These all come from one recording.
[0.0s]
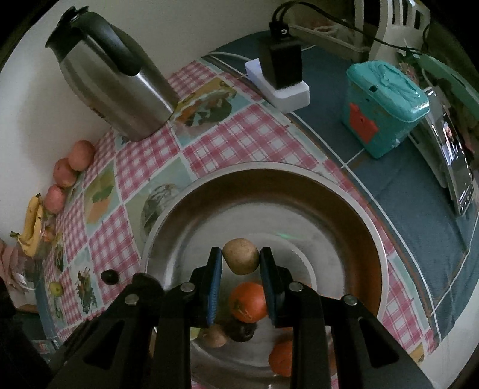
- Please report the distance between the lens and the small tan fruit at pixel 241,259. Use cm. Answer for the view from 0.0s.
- The depth is 11.5 cm.
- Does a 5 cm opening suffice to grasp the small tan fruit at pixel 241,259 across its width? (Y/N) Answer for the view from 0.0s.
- Y
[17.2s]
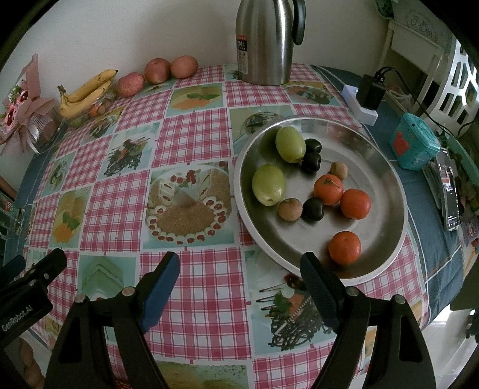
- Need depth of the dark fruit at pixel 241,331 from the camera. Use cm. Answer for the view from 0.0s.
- It's roughly 13.4 cm from the lens.
